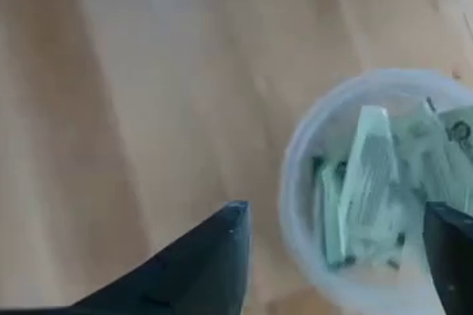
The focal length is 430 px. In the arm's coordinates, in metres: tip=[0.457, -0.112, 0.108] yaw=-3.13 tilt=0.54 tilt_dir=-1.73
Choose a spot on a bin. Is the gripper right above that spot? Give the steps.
Bin: at (403, 192)
Going straight down, the gripper lands at: (310, 217)
Gap right in the picture ≈ 0.039 m
Gap up in the picture ≈ 0.010 m
Picture right, in the arm's axes = (cos(yaw), sin(yaw)) = (cos(-3.13), sin(-3.13)) = (-1.000, -0.012)
Picture up, in the arm's axes = (-sin(yaw), cos(yaw)) = (0.012, -1.000)
Move = gap right × picture right + gap up × picture up = 0.039 × (-1.000, -0.012) + 0.010 × (0.012, -1.000) = (-0.039, -0.010) m
New position = tip + move = (0.457, -0.112) + (-0.039, -0.010) = (0.418, -0.122) m
Distance to move = √((-0.039)² + (-0.010)²) = 0.040 m
Lined up (within 0.02 m)? 0.040 ≥ 0.02, so no
